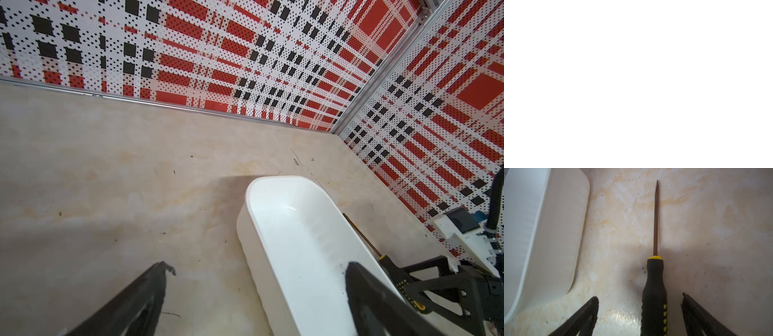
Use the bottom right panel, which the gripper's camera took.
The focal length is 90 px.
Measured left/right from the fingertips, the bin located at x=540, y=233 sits 11 cm left.
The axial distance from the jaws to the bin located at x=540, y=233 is 5 cm.
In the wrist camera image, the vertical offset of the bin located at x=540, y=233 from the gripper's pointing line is 5 cm up.
